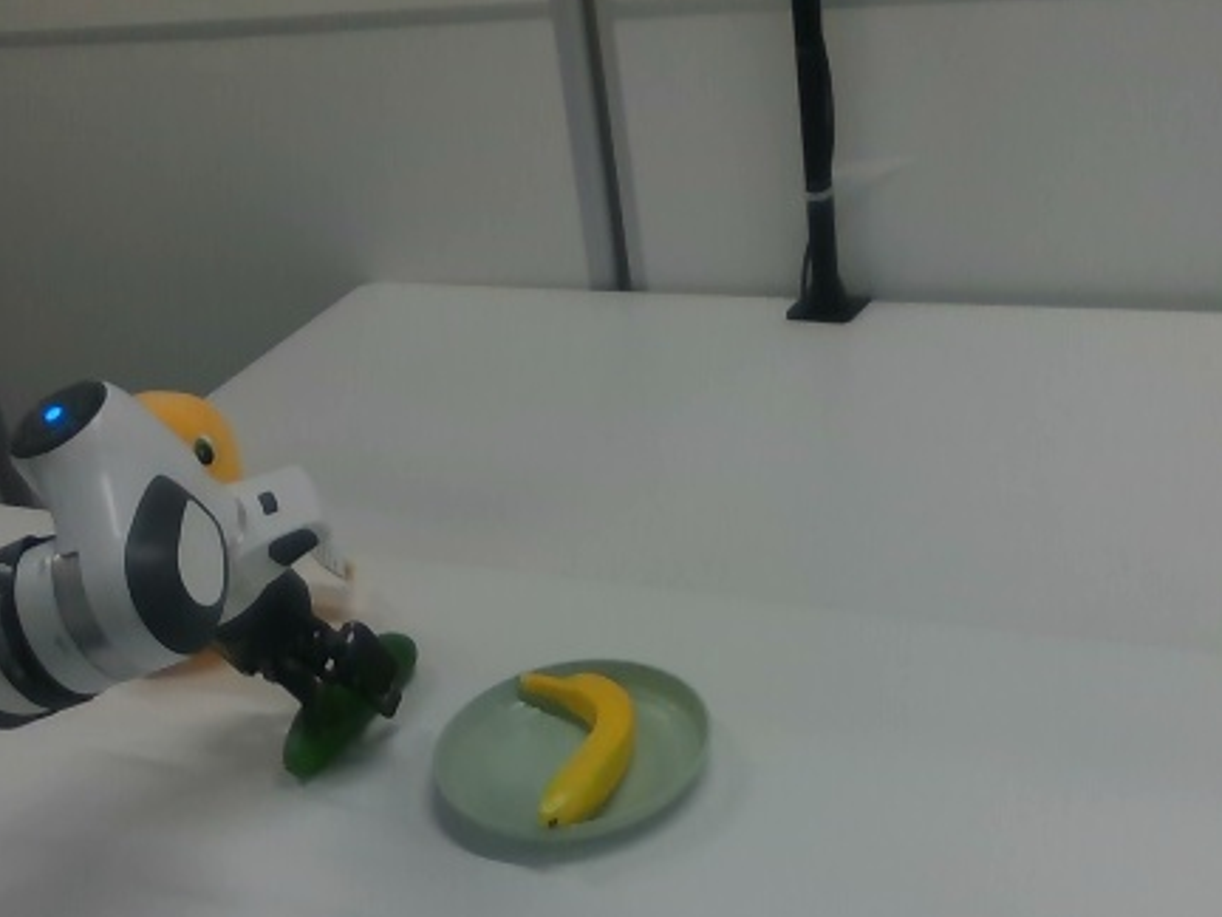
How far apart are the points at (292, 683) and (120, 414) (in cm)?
32.3
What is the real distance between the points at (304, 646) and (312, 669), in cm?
2.4
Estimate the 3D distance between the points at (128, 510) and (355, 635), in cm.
22.2
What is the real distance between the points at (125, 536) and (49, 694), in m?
0.112
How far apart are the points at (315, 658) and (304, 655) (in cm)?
0.9
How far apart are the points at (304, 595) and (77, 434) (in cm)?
22.8
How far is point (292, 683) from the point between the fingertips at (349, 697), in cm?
4.4
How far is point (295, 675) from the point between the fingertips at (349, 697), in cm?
4.5
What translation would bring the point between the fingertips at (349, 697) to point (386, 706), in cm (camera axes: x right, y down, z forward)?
3.2, 0.6, -3.4
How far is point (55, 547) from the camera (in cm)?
102.3
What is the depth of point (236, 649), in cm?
118.2
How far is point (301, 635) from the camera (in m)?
1.193
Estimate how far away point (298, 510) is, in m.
1.130
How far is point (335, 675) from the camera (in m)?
1.228
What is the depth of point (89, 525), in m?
1.005
